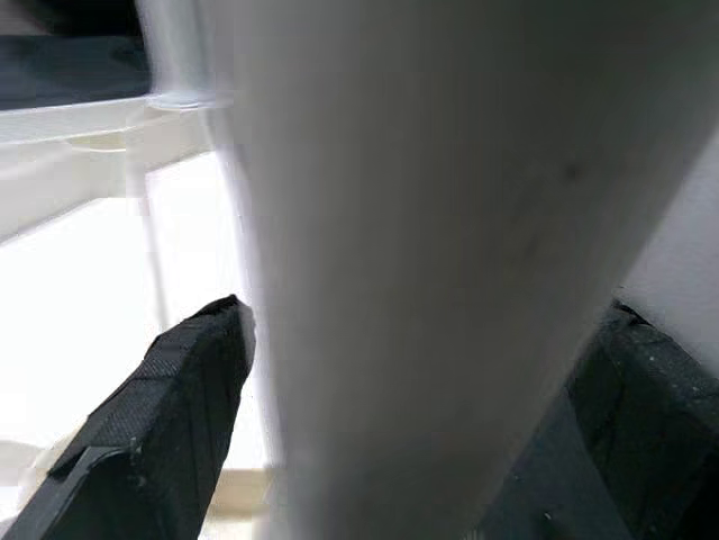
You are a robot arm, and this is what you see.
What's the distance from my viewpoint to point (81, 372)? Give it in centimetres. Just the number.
15.0
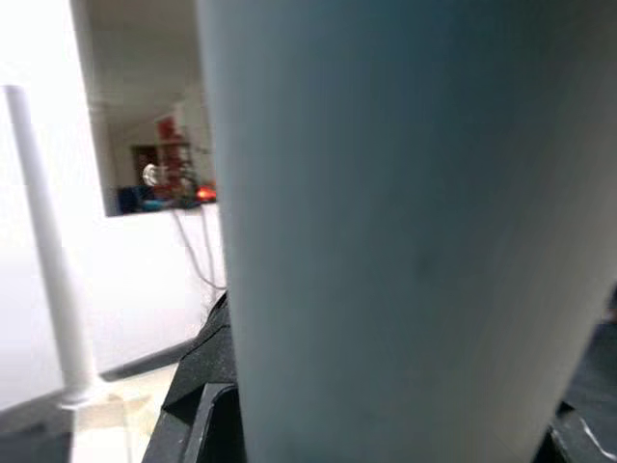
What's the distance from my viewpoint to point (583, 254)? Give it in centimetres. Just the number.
4.5
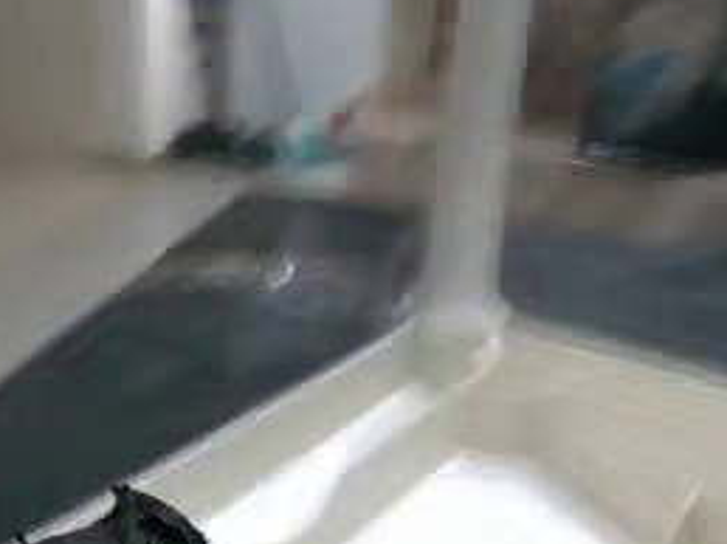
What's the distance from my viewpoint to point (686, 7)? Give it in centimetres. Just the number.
105.5
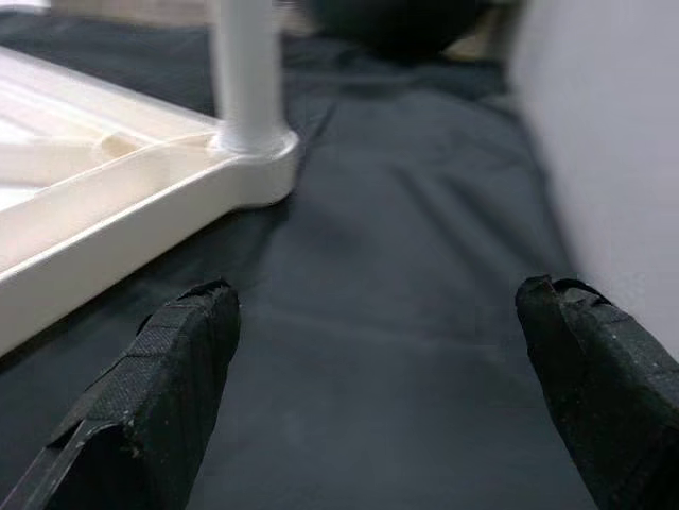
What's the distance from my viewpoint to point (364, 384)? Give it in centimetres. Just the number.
25.0
